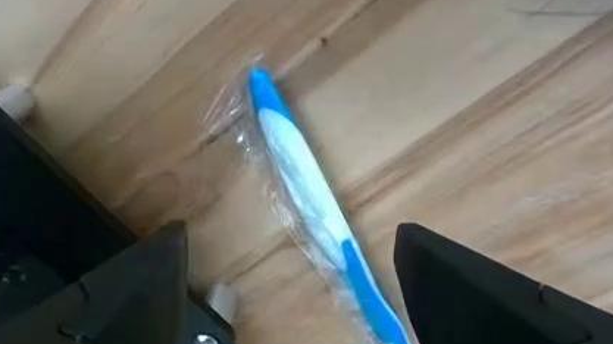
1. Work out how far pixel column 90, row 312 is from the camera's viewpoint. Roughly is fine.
Its depth is about 0.06 meters.
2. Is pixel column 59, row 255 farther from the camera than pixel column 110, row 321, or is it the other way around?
Pixel column 59, row 255 is deeper.
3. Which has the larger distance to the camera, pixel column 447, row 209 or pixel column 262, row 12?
That would be pixel column 447, row 209.
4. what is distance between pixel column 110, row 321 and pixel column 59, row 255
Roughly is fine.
~0.10 meters
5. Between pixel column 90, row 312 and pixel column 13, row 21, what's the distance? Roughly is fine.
0.12 meters
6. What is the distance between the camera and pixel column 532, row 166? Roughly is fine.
0.15 meters, roughly.
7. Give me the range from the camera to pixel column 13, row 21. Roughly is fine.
Approximately 0.14 meters.
